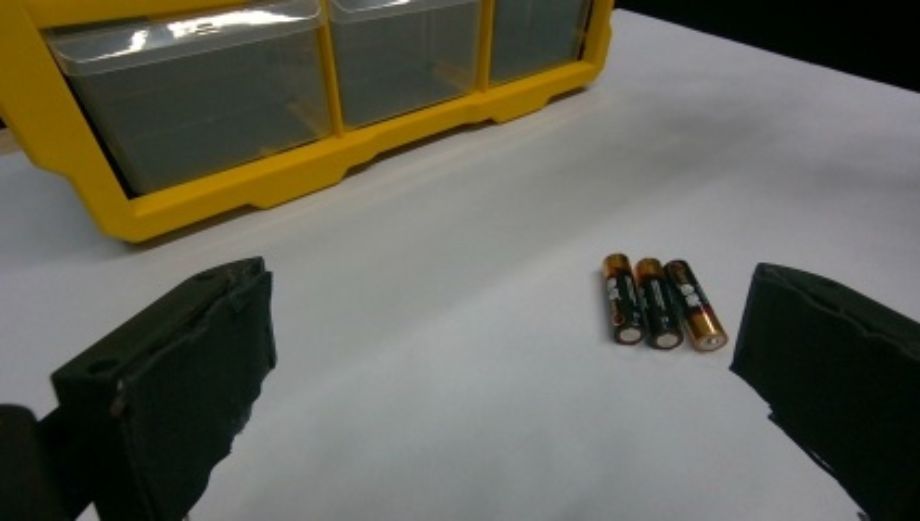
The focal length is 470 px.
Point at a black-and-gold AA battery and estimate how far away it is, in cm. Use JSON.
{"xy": [697, 315], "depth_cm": 21.3}
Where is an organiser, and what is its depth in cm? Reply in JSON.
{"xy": [202, 107], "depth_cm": 24.1}
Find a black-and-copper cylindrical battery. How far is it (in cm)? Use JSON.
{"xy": [617, 270], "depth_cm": 23.4}
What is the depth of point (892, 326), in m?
0.064
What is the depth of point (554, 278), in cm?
24.7
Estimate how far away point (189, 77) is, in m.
0.229
